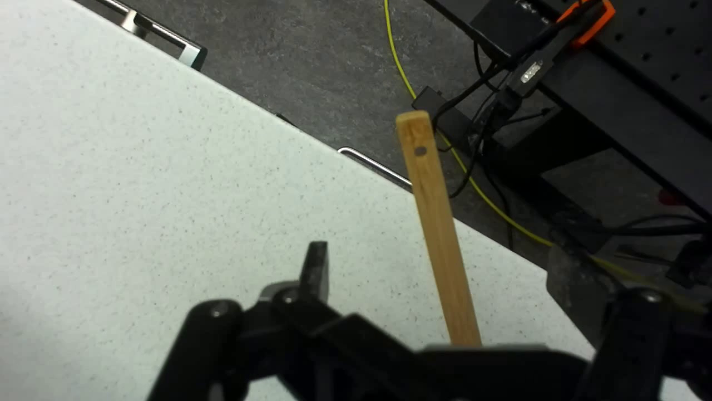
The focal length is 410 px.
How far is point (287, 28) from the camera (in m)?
1.35
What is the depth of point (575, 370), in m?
0.09
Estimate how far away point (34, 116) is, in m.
0.38
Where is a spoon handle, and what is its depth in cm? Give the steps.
Pixel: (439, 228)
Edges: (423, 234), (454, 226)
Size in the image = sqrt((454 - 423)**2 + (234 - 226)**2) = 32 px
Physical size ~ 1.5 cm
Depth = focal length * physical size / size in the image = 410 * 1.5 / 32 = 19.2 cm
